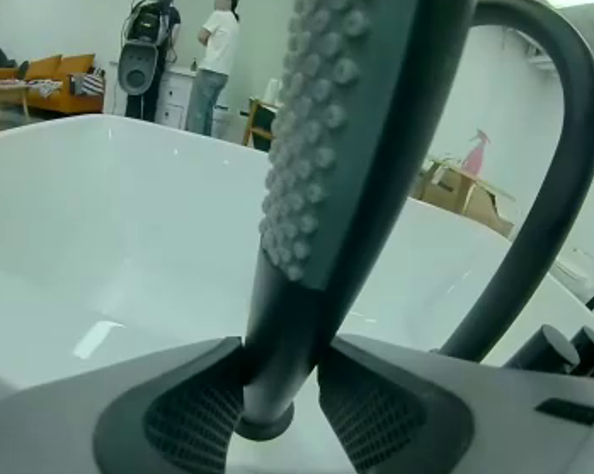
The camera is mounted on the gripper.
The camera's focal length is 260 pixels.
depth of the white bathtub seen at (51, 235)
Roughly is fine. 0.44 m
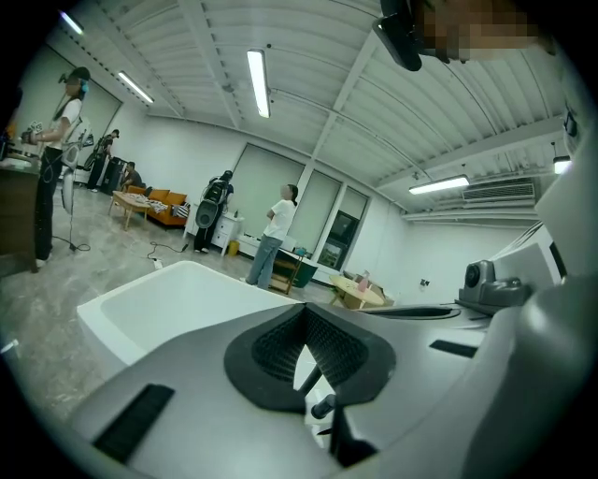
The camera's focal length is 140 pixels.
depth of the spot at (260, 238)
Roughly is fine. 3.22 m
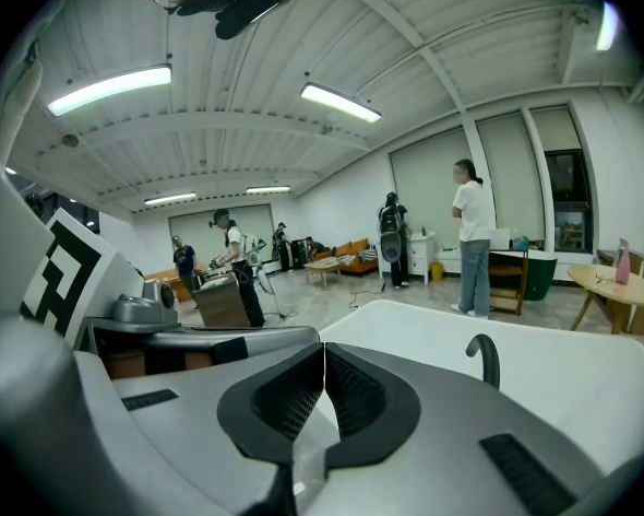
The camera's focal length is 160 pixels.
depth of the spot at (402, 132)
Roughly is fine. 2.34 m
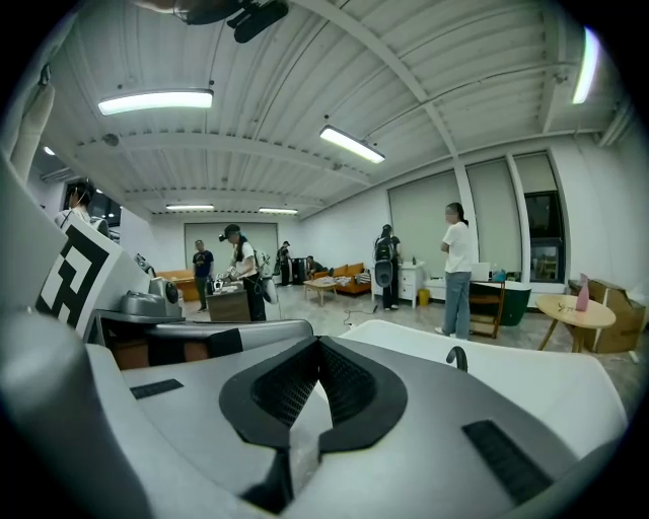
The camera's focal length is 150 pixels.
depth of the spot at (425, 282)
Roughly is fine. 2.68 m
